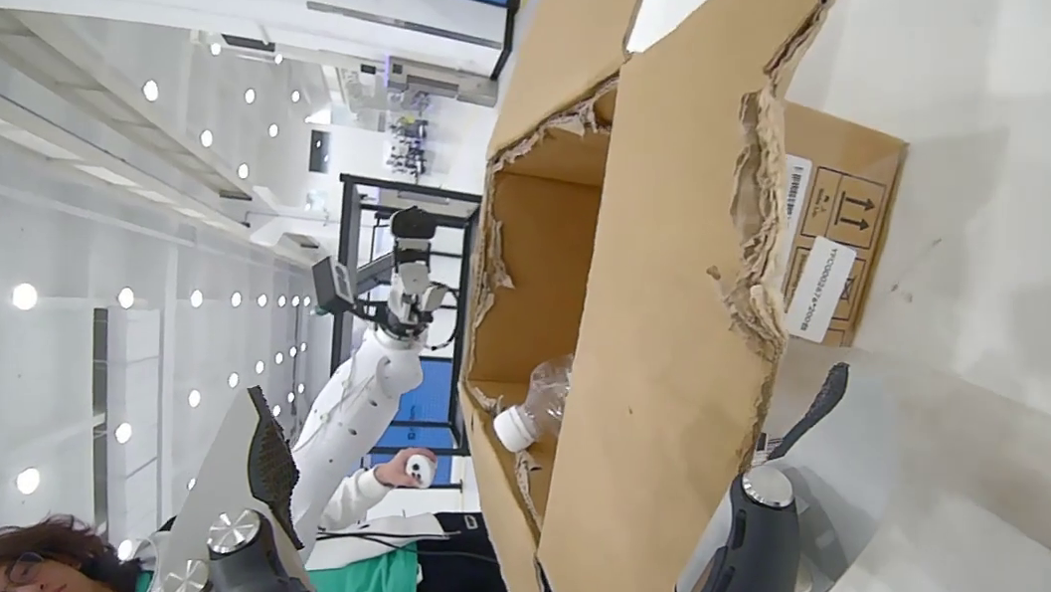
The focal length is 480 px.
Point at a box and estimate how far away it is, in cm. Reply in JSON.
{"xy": [840, 169], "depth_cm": 23.4}
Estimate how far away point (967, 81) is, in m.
0.206
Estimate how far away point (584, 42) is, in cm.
25.7
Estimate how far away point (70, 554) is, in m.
0.802
